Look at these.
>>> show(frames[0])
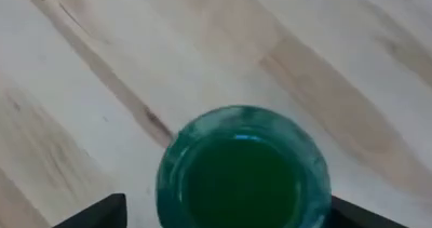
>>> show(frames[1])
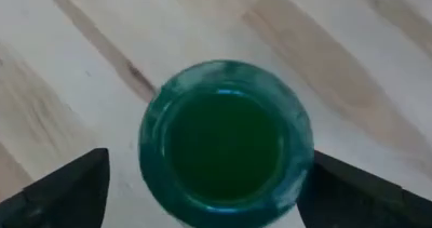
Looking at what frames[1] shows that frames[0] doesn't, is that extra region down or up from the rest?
down
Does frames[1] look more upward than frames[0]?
no
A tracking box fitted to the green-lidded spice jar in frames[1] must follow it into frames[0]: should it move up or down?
down
